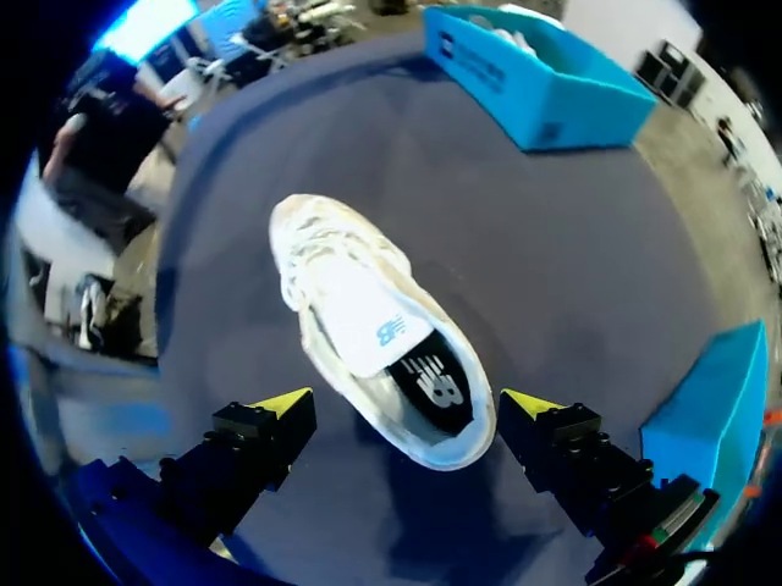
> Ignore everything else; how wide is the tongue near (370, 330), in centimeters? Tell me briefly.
About 5.0cm.
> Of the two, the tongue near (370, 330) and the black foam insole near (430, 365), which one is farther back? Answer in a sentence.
The black foam insole is farther.
